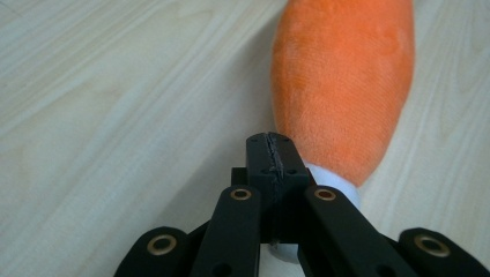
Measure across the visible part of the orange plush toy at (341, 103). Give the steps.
Real size ≈ 6.0 cm
Opposite edges: (273, 103), (403, 103)
Size in pixels = 403 − 273 = 130 px
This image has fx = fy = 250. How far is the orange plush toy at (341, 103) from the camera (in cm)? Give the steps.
Depth = focal length × real size / size in pixels = 250 × 6.0 / 130 = 11.5 cm
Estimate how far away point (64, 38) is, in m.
0.148
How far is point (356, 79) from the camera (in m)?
0.122
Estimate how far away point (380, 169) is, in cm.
14.3
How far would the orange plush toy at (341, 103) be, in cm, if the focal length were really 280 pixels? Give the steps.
Depth = focal length × real size / size in pixels = 280 × 6.0 / 130 = 12.9 cm
